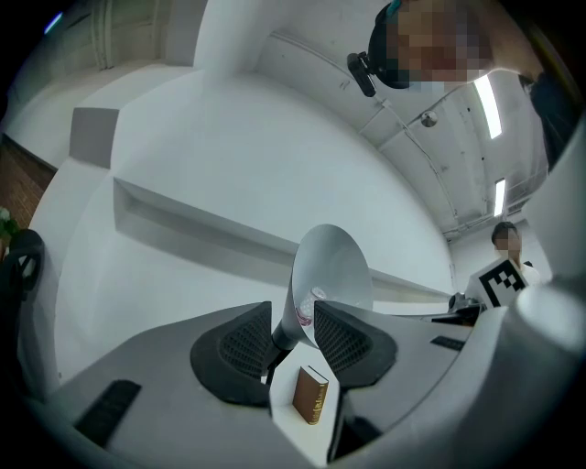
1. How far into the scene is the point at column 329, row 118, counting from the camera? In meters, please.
1.138 meters.
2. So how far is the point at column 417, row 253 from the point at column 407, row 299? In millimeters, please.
470 millimeters.
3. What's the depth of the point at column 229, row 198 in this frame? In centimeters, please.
43.4 centimeters.
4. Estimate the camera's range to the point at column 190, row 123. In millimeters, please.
447 millimeters.
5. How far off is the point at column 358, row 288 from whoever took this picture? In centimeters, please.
19.0 centimeters.
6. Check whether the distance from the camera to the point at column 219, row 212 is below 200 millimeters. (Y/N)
N.
